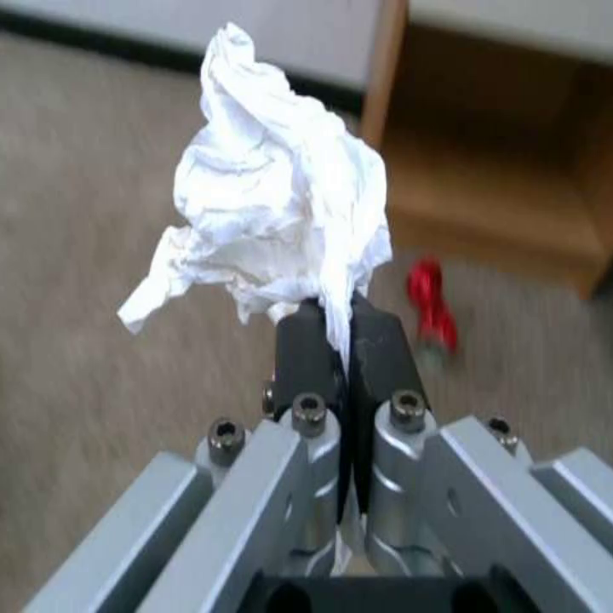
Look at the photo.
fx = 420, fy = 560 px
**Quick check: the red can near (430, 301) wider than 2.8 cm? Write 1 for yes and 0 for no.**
1

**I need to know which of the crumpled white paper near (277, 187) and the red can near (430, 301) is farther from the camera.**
the red can

